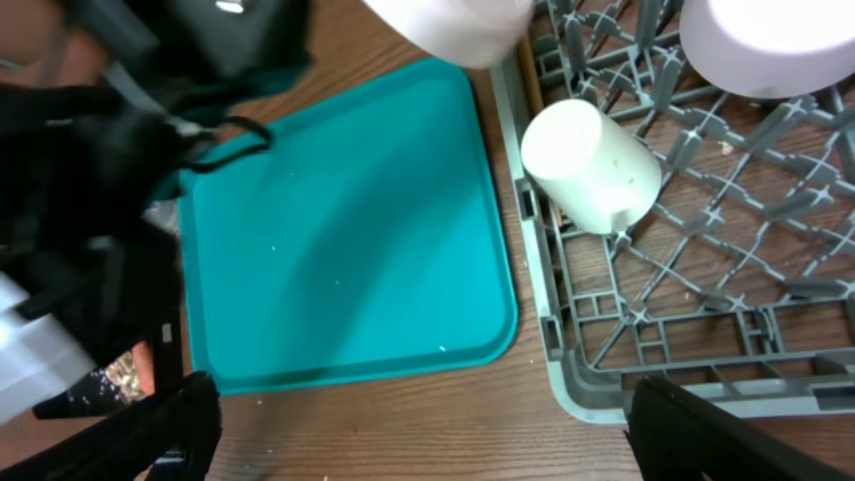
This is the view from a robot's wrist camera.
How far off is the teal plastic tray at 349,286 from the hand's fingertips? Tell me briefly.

The teal plastic tray at 349,286 lies roughly 14.9 in from the fingertips.

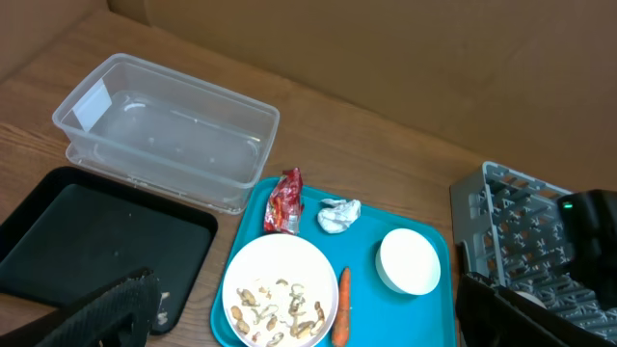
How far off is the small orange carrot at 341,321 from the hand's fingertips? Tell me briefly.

The small orange carrot at 341,321 lies roughly 17.4 in from the fingertips.

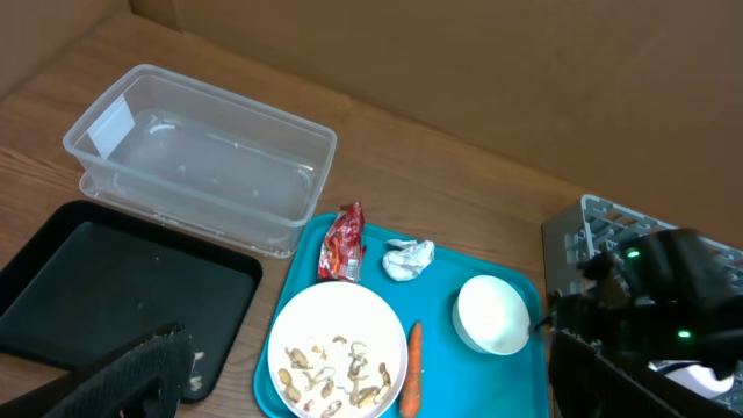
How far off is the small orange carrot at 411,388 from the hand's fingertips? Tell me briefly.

The small orange carrot at 411,388 lies roughly 17.4 in from the fingertips.

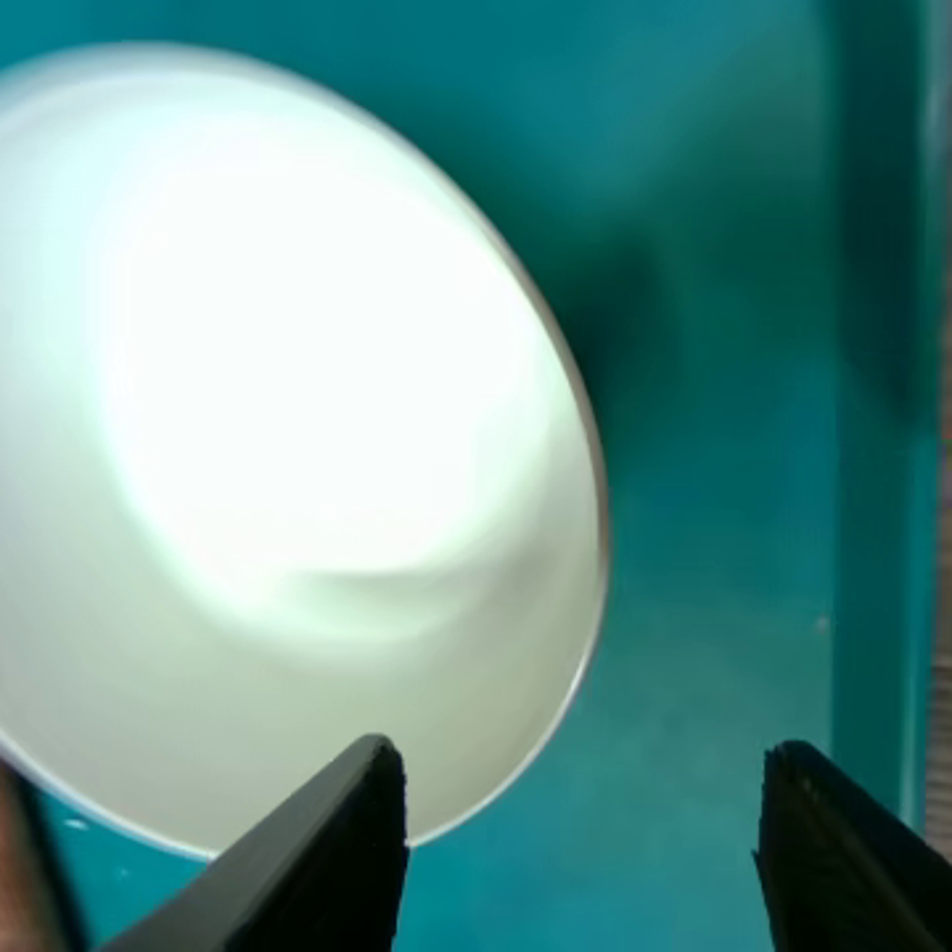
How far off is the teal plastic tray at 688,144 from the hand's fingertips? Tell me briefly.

The teal plastic tray at 688,144 lies roughly 4.3 in from the fingertips.

